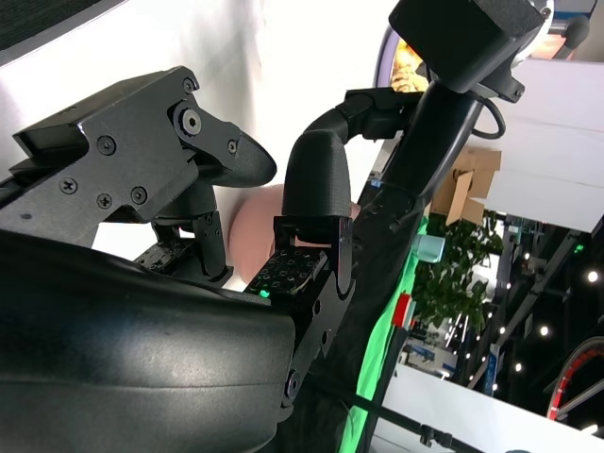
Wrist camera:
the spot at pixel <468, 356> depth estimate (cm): 601.7
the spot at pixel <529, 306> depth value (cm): 528.4
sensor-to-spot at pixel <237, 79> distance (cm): 31.0
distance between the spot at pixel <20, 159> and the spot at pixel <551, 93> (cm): 220.5
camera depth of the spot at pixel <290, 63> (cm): 39.2
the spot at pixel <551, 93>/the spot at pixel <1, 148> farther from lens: spot at pixel <551, 93>
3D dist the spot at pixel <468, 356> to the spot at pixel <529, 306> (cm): 133.5
